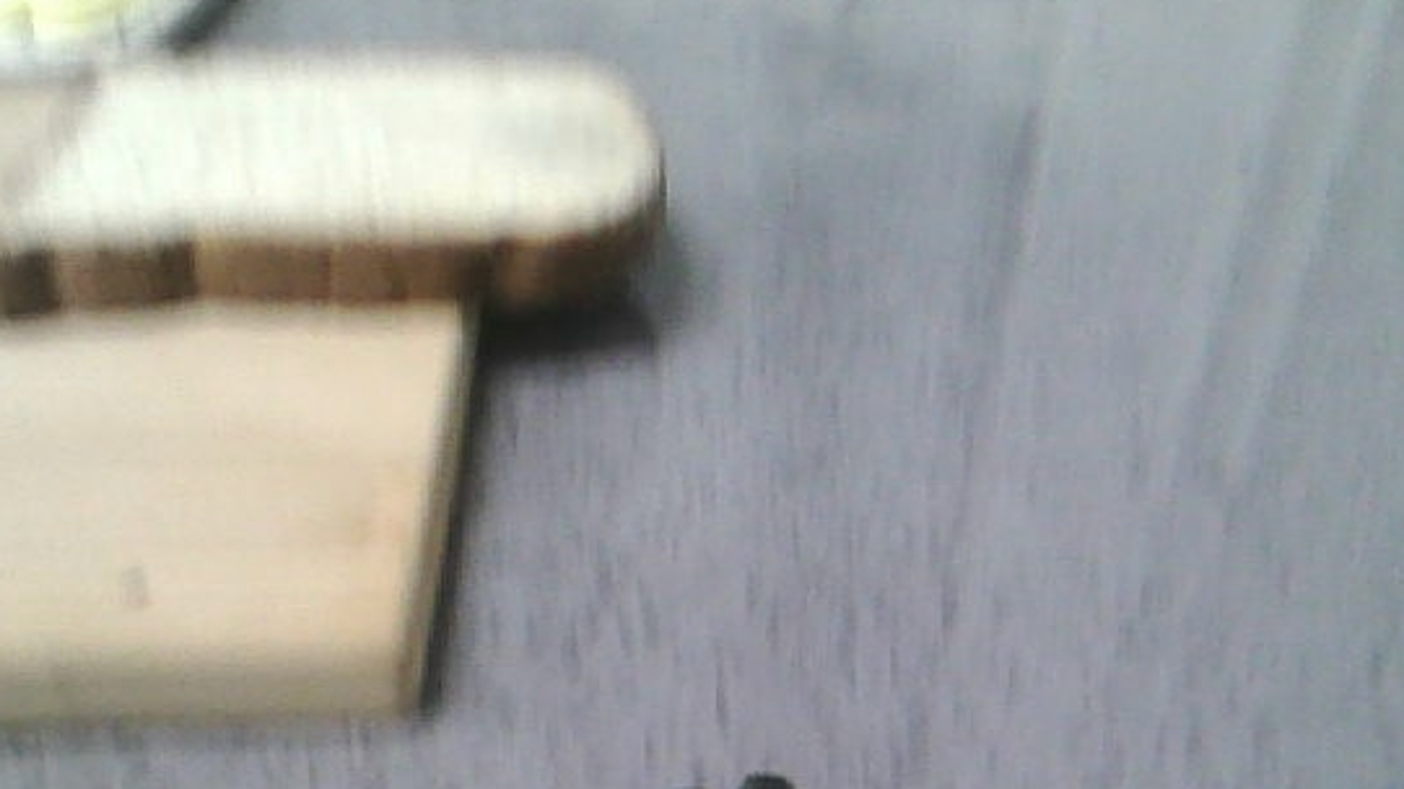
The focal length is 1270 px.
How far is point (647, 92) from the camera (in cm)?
45.6
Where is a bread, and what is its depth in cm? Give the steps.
Location: (341, 180)
Opposite edges: (9, 189), (661, 173)
Span in the image = sqrt((661 - 9)^2 + (189 - 173)^2) = 652 px
True span ≈ 13.9 cm
Distance = focal length * true span / span in the image = 1270 * 13.9 / 652 = 27.1 cm
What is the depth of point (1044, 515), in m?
0.252
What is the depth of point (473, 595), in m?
0.225
